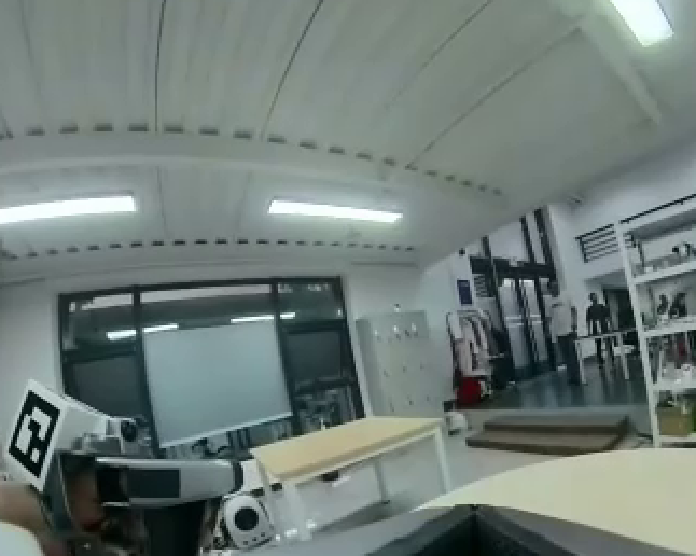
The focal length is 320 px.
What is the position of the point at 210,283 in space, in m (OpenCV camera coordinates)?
(-1.789, 0.029, 4.468)

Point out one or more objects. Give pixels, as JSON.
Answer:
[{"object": "rectangular table", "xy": [360, 438]}]

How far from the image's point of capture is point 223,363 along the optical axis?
13.757ft

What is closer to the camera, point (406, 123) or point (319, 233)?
point (406, 123)

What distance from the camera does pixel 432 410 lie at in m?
4.12

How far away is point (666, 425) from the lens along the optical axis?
4.537ft

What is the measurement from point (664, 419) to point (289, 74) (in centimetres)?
342.6

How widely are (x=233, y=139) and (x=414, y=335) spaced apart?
310.8 cm

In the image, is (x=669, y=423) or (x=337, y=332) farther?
(x=337, y=332)

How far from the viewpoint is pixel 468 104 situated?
2.27 m

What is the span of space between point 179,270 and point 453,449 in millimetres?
4013

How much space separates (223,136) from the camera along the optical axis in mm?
2459

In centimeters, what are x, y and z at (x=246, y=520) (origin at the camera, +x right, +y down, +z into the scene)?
(-88.3, 169.4, 211.5)

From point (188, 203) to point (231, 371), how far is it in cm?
205.0

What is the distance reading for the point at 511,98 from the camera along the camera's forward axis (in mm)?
2155

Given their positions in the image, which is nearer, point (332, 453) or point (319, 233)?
point (332, 453)

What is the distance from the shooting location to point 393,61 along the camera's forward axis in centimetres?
193.7

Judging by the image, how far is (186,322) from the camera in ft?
13.79
